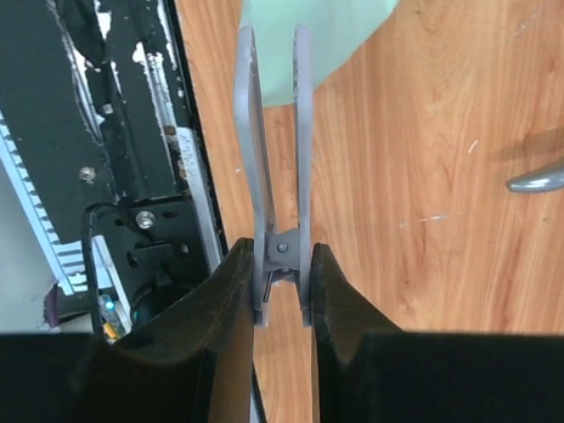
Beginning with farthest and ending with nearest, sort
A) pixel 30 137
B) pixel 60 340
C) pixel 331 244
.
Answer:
pixel 331 244
pixel 30 137
pixel 60 340

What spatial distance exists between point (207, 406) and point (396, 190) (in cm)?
34.0

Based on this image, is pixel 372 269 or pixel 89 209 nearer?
pixel 89 209

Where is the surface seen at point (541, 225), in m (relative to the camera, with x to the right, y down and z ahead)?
(0.234, 0.013, 0.413)

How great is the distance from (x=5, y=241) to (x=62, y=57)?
0.494ft

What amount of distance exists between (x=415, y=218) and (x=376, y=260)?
0.169 feet

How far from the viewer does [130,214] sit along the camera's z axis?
0.356 m

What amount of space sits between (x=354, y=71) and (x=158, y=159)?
0.152 m

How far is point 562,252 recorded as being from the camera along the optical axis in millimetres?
433

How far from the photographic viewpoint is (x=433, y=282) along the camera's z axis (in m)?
0.434

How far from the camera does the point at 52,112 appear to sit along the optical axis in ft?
1.022

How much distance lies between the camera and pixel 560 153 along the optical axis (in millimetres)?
375

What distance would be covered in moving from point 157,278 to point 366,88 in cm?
21.9

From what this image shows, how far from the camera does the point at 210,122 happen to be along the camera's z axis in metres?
0.330

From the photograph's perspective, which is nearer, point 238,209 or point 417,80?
point 417,80

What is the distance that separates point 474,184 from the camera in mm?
382

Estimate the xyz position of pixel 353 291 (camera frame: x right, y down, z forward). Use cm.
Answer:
(1.5, 1.7, 10.2)

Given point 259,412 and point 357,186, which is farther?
point 357,186

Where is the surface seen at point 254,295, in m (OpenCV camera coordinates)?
(-0.006, 0.017, 0.099)

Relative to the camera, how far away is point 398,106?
338 mm

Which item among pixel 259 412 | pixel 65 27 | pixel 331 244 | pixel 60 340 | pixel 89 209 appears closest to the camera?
pixel 60 340

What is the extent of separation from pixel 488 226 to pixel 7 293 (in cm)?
40.2

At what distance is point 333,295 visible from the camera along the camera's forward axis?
9.9 centimetres
